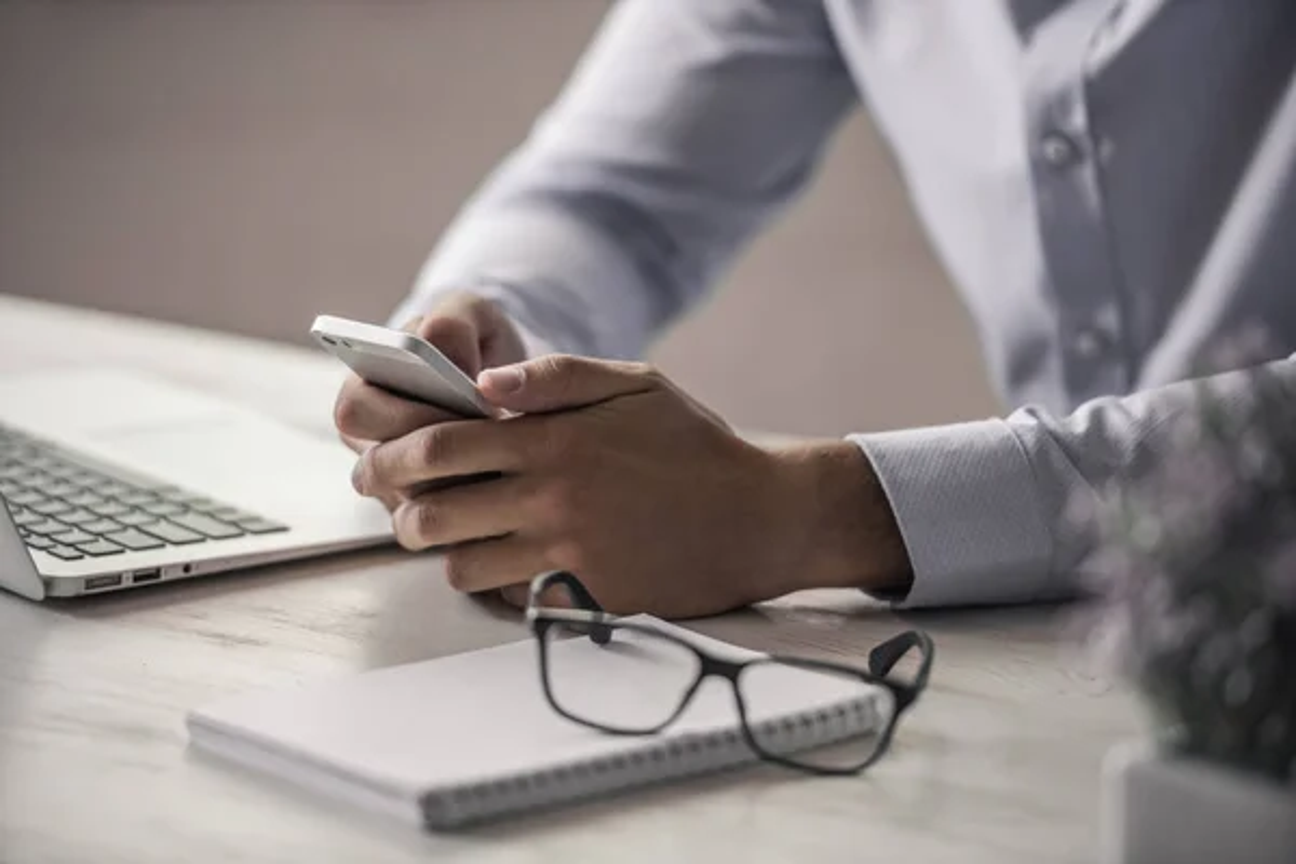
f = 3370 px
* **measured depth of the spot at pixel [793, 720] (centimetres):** 106.5
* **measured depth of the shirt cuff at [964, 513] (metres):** 1.234
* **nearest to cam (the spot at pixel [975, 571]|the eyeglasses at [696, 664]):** eyeglasses at [696, 664]
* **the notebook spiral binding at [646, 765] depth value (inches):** 40.8
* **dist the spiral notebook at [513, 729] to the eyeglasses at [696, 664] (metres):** 0.061
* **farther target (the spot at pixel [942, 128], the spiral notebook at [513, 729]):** spot at pixel [942, 128]
